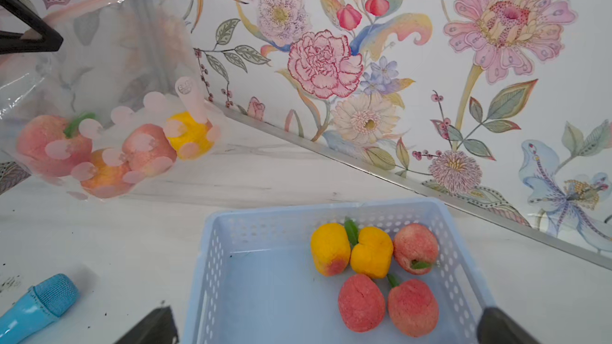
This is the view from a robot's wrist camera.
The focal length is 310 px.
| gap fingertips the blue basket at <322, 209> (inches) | 13.6 |
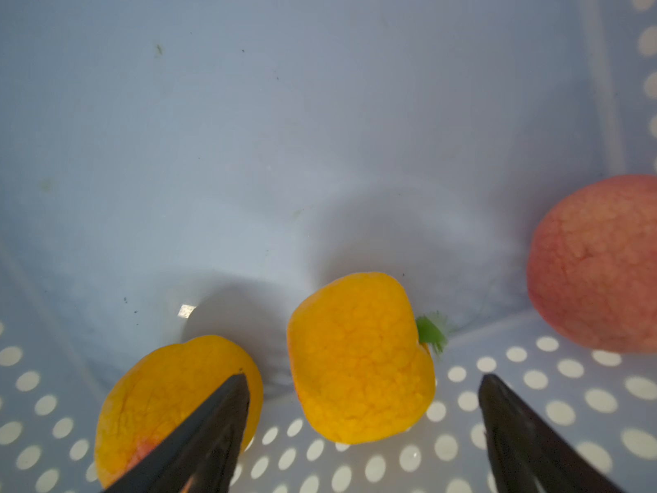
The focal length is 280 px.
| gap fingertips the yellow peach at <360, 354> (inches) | 0.5 |
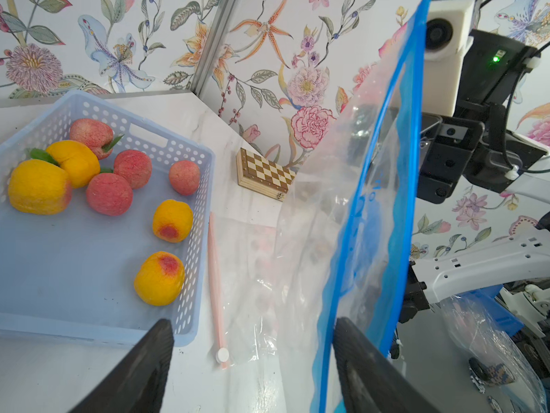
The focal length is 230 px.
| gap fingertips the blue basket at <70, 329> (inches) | 7.5 |
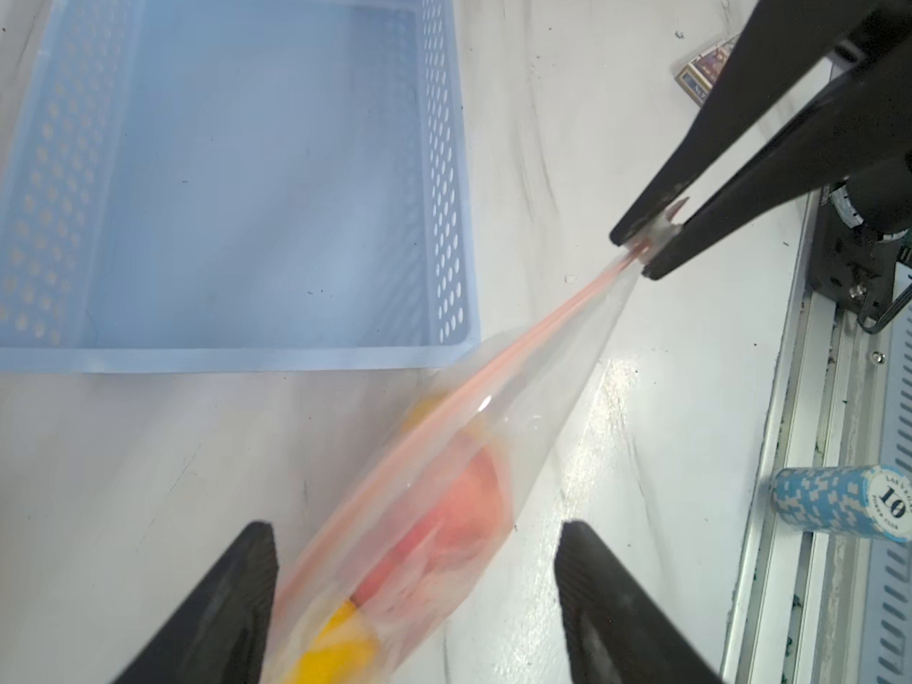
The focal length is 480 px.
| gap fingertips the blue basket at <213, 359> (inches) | 7.0 |
